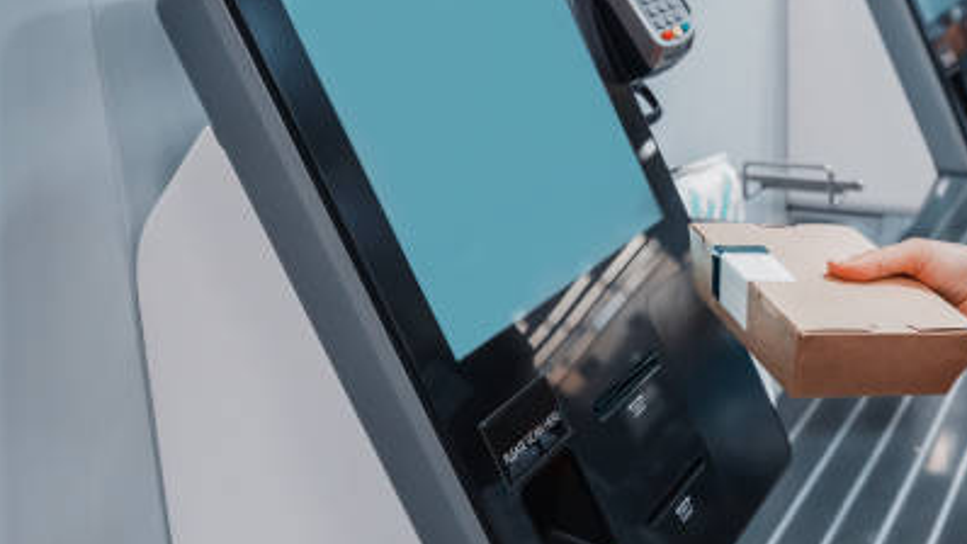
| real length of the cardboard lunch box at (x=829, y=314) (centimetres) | 19 |
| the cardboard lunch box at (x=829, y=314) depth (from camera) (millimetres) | 1307 |
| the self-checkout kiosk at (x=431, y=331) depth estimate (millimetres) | 1195 |
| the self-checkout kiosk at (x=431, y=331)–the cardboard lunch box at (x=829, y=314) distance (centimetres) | 26 |
